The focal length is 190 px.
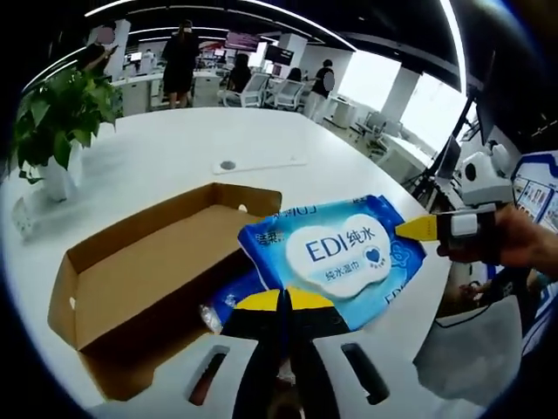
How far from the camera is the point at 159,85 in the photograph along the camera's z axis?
194.4 centimetres

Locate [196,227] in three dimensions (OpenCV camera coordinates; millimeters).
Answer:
(-126, 27, 240)

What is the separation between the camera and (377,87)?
12.755ft

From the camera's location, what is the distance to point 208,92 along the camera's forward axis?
234.6cm

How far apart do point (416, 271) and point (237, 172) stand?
0.413 metres

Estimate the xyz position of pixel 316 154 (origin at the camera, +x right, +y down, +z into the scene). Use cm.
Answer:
(11.5, -19.5, 65.0)

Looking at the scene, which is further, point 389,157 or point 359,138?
point 359,138

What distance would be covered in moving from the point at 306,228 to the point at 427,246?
527 mm

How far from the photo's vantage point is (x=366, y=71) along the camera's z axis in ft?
12.762

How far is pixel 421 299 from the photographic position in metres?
0.293

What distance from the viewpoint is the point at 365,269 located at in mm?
141

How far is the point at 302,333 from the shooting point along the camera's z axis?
63 mm

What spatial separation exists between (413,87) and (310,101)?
3004 millimetres

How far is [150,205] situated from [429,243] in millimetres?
765

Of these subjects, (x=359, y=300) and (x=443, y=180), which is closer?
(x=359, y=300)

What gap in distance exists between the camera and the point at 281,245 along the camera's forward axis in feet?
0.462

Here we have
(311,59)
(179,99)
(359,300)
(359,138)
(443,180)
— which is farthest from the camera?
(311,59)

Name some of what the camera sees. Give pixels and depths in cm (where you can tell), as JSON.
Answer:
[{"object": "large white table", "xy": [174, 140], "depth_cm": 47.7}, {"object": "socket plate", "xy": [228, 164], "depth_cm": 45.0}, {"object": "open cardboard shoe box", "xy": [139, 271], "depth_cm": 15.0}, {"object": "potted plant", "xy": [52, 122]}]
